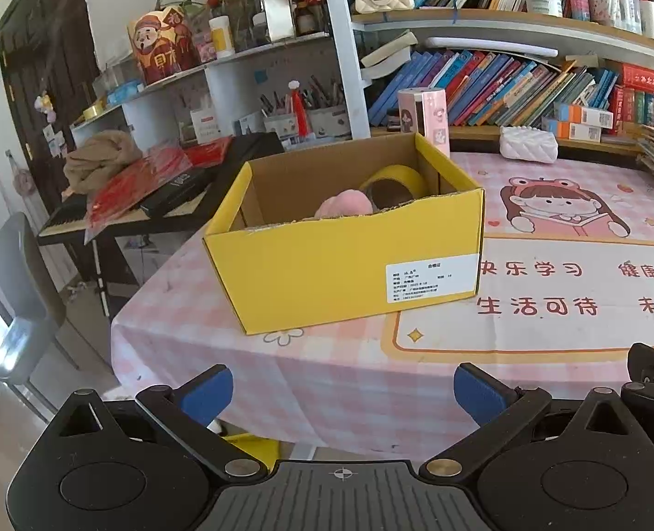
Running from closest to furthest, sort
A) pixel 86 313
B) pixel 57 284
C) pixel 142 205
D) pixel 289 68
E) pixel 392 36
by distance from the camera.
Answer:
1. pixel 142 205
2. pixel 392 36
3. pixel 289 68
4. pixel 86 313
5. pixel 57 284

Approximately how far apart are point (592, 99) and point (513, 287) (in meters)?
0.656

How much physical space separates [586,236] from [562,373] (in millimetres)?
247

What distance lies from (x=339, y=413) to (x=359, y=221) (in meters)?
0.197

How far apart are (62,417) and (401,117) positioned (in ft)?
1.918

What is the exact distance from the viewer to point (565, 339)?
25.1 centimetres

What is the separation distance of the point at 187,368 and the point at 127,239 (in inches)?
48.12

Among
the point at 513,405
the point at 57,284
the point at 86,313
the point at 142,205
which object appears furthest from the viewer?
the point at 57,284

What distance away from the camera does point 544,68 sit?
1.912ft

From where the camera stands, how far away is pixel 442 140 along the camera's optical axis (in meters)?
0.527

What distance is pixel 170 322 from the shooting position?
0.380m

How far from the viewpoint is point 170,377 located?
0.430m

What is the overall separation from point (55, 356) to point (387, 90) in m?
2.049

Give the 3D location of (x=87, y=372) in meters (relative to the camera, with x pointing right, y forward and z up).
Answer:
(-1.232, 1.379, -0.522)

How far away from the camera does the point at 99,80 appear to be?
901 millimetres

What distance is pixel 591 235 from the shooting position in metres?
0.366

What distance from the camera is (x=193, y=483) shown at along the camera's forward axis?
0.169 ft

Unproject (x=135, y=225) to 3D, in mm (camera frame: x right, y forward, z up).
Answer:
(-441, 701, 97)

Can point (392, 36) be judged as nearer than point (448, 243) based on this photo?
No

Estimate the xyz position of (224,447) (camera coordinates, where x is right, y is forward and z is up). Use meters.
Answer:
(-0.023, 0.065, -0.039)

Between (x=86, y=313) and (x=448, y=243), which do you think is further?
(x=86, y=313)

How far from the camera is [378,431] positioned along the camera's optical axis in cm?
33.0

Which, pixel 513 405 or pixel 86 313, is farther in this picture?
pixel 86 313
